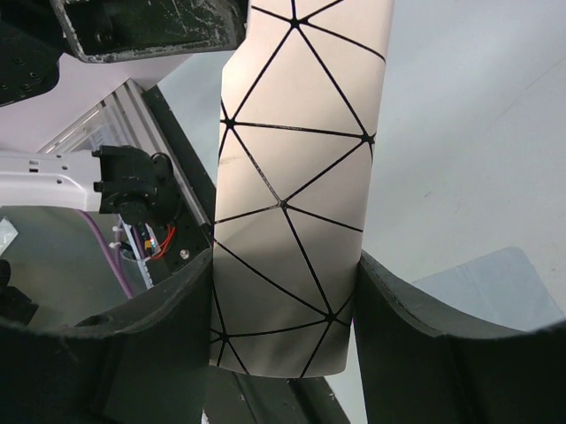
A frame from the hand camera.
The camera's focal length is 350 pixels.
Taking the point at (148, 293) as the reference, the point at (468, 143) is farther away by 348 mm.
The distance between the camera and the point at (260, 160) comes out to 117 mm.
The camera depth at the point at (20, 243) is 649 mm.
